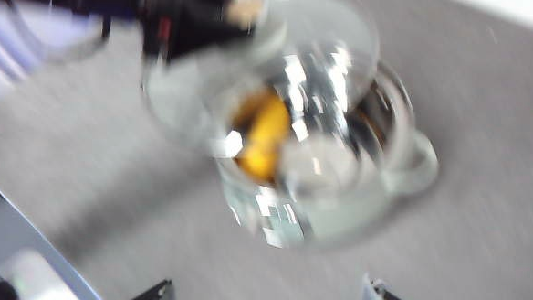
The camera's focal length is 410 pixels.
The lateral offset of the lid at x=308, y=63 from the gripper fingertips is 0.04 metres to the right.
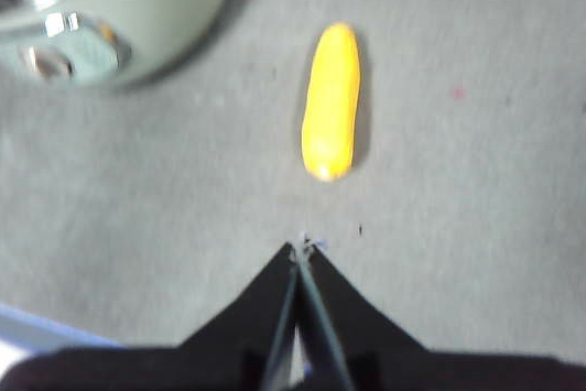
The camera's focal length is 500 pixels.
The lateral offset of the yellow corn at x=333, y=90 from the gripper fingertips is 0.02 metres to the right.
